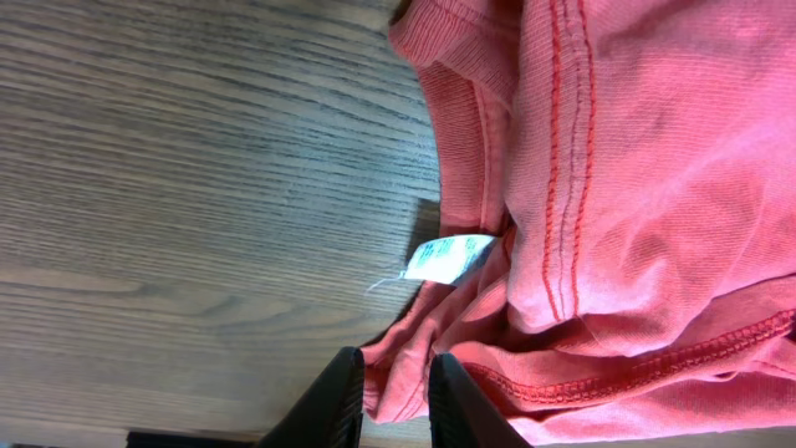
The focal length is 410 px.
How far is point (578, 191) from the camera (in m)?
0.10
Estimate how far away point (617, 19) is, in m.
0.09
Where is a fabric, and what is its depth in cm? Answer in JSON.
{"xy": [612, 103], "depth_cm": 9.4}
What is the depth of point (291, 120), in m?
0.12
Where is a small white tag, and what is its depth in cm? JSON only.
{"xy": [445, 256], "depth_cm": 15.3}
